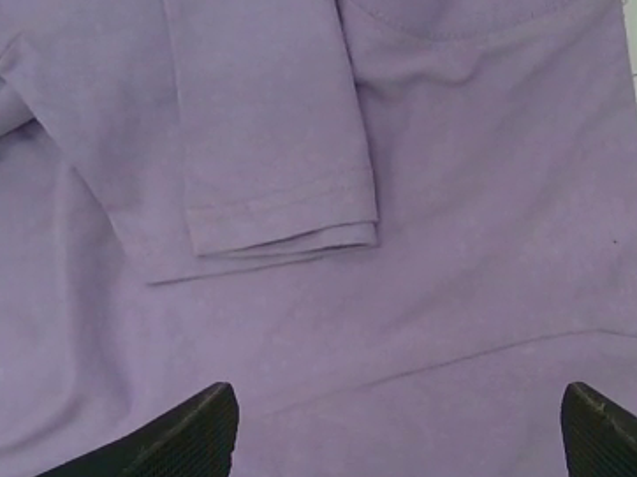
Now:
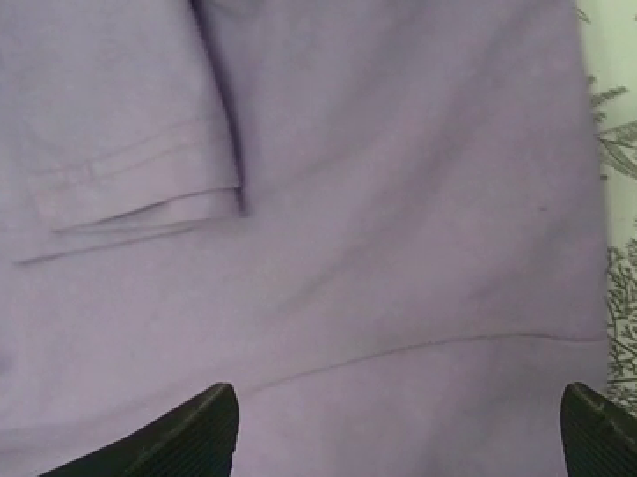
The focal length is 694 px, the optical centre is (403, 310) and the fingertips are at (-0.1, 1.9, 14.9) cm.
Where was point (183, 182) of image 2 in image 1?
[338, 215]
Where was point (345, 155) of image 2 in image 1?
[458, 207]
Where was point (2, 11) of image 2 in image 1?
[187, 81]
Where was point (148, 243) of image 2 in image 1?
[282, 268]
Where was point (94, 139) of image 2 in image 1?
[254, 182]
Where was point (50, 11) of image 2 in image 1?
[229, 83]
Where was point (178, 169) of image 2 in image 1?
[334, 206]
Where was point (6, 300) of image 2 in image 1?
[135, 316]
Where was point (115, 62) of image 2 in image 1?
[284, 124]
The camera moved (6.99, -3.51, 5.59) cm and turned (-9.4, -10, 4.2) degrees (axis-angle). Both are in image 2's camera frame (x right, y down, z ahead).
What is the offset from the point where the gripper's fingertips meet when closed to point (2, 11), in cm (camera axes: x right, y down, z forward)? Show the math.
Match in image 1: (187, 81)
Lens distortion: small
Without the rotation = (187, 81) rotated by (9.4, 10, -4.2) degrees = (284, -28)
Disparity in x = 284 - 2 = 282 px
Pixels from centre = 284 - 403 = -119 px
Depth = (focal length · move right - pixels from centre · move ahead) / disparity = (694 · 6.99 - (-119) · 5.59) / 282 = (4851.06 - (-665.21)) / 282 = 5516.27 / 282 = 19.6 cm
Right of the camera ≈ -11.5 cm
Down from the camera ≈ -8.6 cm
From the fingertips = (right, down, depth) - fingertips = (-11.5, -8.6, 19.6) - (-0.1, 1.9, 14.9) = (-11.4, -10.5, 4.7) cm
Would the fingertips close on that exact spot? no
